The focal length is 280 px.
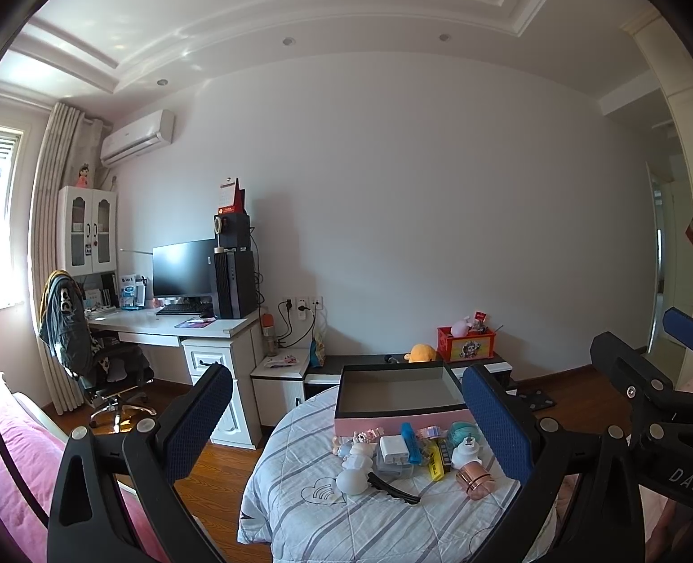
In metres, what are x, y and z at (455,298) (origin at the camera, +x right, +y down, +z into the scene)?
(0.695, 0.107, 1.671)

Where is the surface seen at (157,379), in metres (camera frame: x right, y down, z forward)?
(-1.637, 0.842, 1.880)

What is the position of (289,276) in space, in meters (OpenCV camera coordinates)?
(-0.358, -0.031, 1.710)

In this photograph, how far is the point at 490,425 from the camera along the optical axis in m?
0.08

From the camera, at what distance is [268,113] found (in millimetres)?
1629

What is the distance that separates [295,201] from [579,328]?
2367mm

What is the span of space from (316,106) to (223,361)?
167.7 cm

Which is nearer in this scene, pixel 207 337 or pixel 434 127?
pixel 207 337

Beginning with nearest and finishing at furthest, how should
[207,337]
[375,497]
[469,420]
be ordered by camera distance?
[375,497]
[469,420]
[207,337]

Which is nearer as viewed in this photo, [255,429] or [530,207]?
[255,429]

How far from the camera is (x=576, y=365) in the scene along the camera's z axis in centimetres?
165.3

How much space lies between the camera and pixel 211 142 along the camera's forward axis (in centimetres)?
166.6

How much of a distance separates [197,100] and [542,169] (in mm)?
2732

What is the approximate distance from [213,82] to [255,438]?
2.58 metres

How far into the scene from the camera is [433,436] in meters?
0.42

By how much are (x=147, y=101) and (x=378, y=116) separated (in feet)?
6.80

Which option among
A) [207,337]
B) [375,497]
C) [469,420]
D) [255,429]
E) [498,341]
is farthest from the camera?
[498,341]

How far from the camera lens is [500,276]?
1644 mm

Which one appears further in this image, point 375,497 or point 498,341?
point 498,341

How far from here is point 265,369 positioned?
1451 millimetres

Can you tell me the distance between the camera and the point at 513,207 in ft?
5.25

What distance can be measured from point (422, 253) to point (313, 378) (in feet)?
3.20

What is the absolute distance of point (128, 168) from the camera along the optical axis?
1716mm
